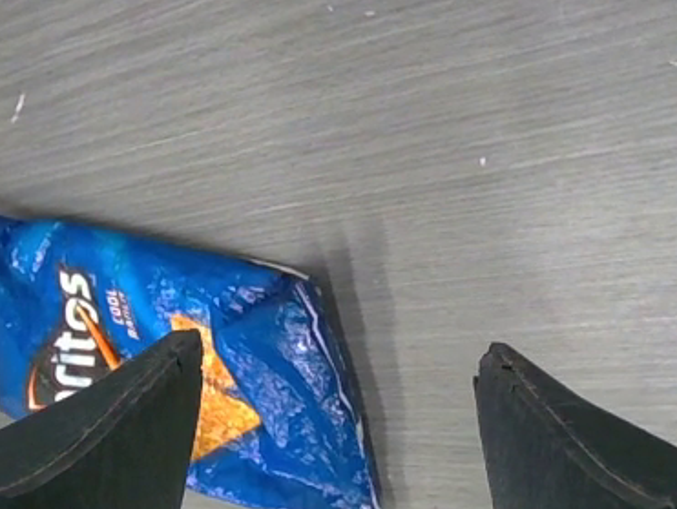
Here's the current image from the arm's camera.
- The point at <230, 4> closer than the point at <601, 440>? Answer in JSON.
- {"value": false}
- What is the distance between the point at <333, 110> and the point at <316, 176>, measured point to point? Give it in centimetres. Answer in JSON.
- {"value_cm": 3.7}
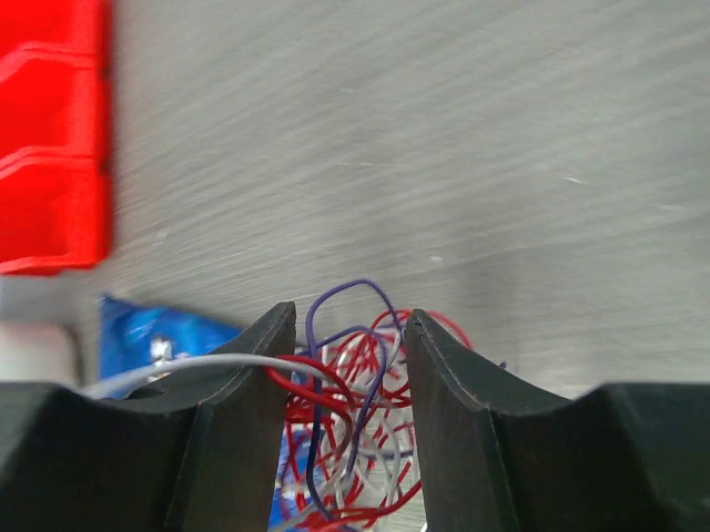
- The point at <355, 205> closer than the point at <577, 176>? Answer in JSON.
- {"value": false}
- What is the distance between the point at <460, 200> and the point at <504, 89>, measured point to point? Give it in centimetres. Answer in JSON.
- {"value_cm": 7.4}
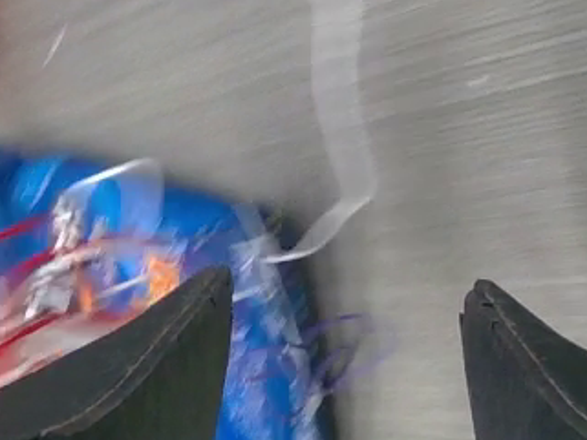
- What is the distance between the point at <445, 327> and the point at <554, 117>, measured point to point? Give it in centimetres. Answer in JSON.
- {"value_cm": 10.7}
